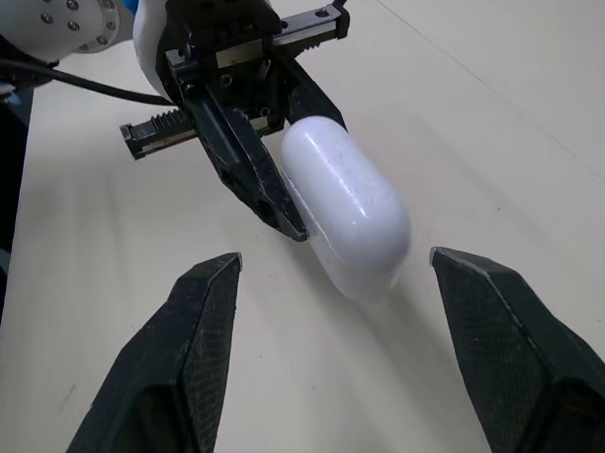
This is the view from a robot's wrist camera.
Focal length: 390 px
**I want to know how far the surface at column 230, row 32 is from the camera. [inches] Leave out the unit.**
5.5

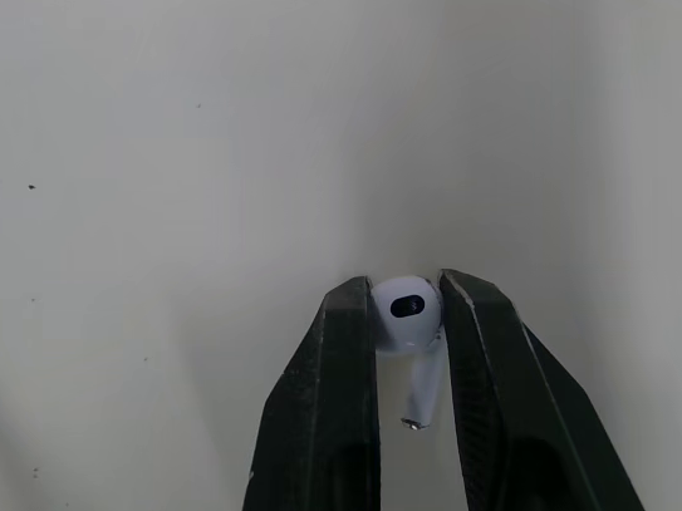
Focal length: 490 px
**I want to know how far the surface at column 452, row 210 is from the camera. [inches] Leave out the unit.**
3.9

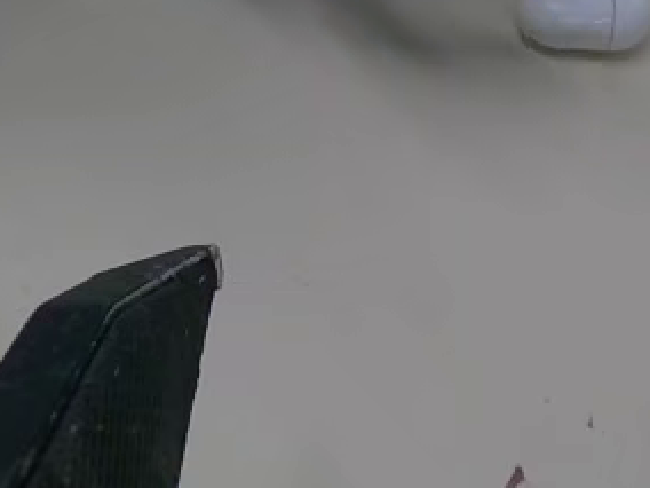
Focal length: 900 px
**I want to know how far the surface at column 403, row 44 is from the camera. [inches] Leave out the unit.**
11.4

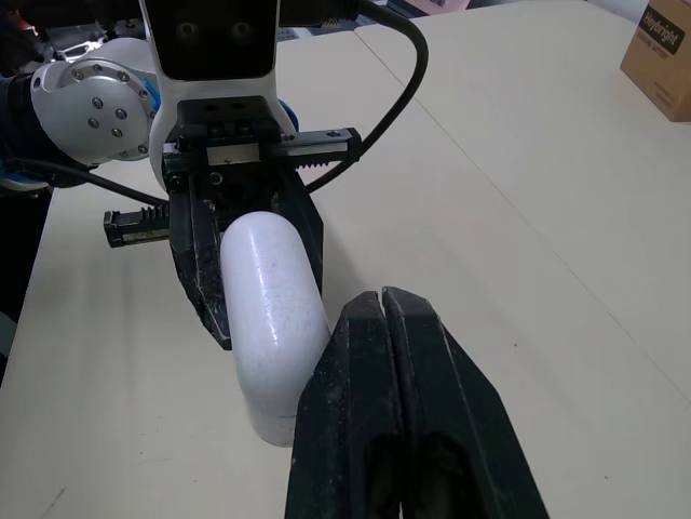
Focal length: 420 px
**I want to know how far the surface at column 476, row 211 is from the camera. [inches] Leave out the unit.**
14.1

